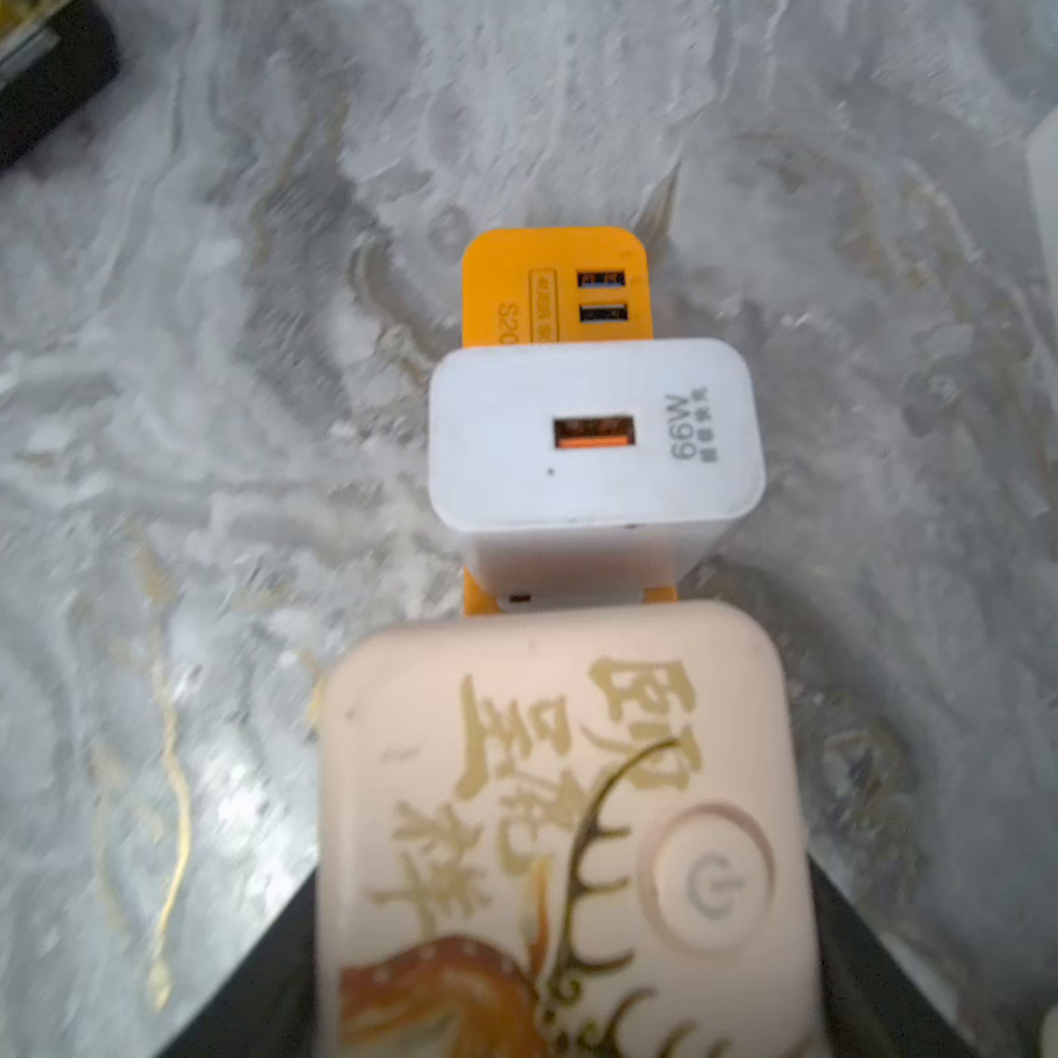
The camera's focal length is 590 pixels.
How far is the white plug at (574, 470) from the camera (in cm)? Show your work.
True size ≈ 4.7 cm
Edges: (430, 477), (763, 461)
Size in pixels = √((763 - 430)² + (477 - 461)²) = 333 px
Depth = focal length × true size / size in pixels = 590 × 4.7 / 333 = 8.3 cm
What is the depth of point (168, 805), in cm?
15.6
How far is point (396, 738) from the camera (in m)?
0.066
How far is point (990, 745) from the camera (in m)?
0.164
